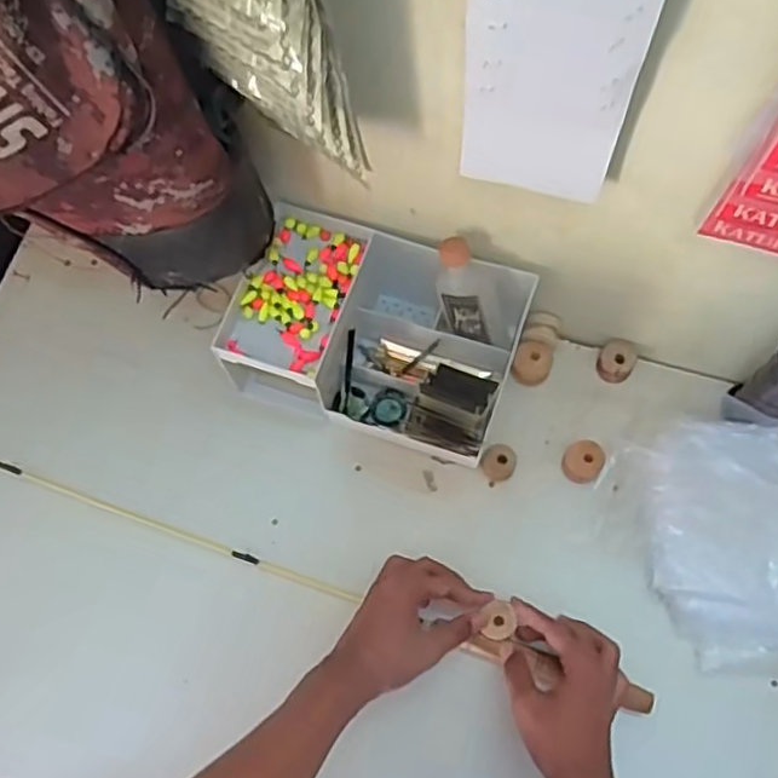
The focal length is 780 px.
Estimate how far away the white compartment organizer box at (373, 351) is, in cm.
67.4
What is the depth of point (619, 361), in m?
0.692
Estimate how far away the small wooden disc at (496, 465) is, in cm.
67.7
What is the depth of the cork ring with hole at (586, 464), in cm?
67.4
